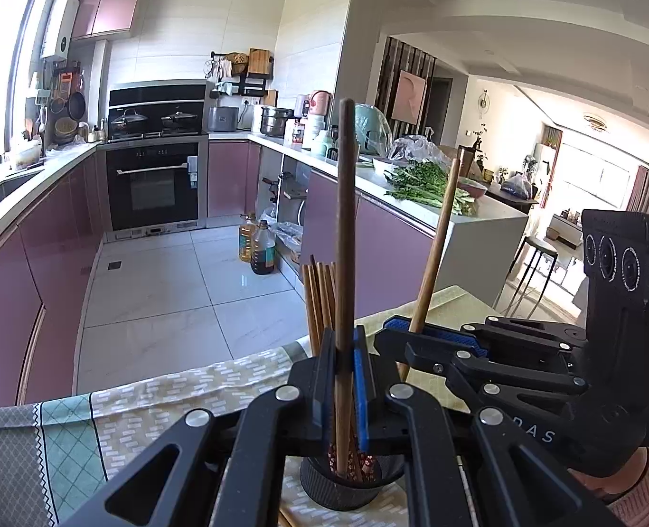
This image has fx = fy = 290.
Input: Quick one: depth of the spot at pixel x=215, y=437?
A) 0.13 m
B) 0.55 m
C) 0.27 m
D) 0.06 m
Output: D) 0.06 m
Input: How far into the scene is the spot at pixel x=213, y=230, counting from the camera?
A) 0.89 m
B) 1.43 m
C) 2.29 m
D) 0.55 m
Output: C) 2.29 m
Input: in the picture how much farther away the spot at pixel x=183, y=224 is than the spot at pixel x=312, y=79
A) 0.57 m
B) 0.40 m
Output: B) 0.40 m
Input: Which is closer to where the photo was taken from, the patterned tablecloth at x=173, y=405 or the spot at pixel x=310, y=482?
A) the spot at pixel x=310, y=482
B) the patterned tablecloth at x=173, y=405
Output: A) the spot at pixel x=310, y=482
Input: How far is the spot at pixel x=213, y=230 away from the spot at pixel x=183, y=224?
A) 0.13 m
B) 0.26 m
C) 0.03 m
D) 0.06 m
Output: B) 0.26 m
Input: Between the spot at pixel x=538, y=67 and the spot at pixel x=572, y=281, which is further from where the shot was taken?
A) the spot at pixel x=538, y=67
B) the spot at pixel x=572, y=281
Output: B) the spot at pixel x=572, y=281
